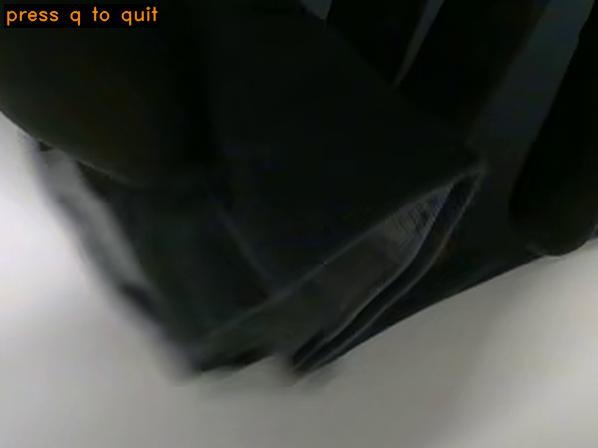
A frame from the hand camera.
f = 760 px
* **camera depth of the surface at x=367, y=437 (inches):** 8.5
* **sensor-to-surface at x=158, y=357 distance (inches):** 8.5
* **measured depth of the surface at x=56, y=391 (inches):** 8.3
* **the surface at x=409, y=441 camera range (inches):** 8.5
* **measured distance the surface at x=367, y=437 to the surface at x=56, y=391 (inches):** 3.5
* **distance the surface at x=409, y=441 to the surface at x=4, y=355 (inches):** 4.6
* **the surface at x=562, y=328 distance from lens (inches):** 9.0
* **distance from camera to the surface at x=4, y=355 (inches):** 8.3
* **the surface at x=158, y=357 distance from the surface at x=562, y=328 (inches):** 4.8
